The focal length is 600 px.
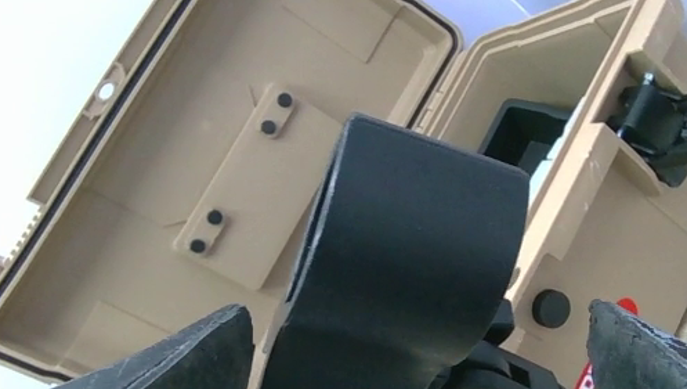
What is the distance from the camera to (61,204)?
1.649 feet

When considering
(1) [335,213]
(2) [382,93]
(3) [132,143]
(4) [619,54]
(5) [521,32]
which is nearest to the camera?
(1) [335,213]

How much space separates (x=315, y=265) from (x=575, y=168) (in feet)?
0.817

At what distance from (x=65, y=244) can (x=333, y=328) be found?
1.481 feet

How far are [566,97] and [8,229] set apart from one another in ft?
1.663

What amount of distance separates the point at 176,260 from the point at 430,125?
0.257 metres

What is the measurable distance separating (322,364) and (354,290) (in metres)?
0.025

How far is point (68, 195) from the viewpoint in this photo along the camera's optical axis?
1.654ft

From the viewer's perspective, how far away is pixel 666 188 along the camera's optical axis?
1.234 feet

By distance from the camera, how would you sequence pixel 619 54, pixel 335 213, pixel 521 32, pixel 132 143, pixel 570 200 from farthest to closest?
pixel 132 143 → pixel 521 32 → pixel 619 54 → pixel 570 200 → pixel 335 213

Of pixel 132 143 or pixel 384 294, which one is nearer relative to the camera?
pixel 384 294

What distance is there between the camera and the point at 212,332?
0.126 metres

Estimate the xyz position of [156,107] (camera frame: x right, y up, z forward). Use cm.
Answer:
(-15.6, 7.2, 54.1)

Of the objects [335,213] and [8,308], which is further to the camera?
[8,308]

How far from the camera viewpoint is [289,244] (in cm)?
55.9

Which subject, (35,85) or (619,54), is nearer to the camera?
(619,54)

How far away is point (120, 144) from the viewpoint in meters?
0.531

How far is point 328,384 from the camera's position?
136mm

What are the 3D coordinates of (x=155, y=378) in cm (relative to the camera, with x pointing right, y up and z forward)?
(-3.0, -3.0, 10.1)

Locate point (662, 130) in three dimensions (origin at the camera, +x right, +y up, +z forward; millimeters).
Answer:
(190, 38, 339)

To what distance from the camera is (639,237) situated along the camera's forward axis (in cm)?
37.2

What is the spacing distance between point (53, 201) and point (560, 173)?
0.388m

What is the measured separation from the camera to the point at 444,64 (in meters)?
0.581
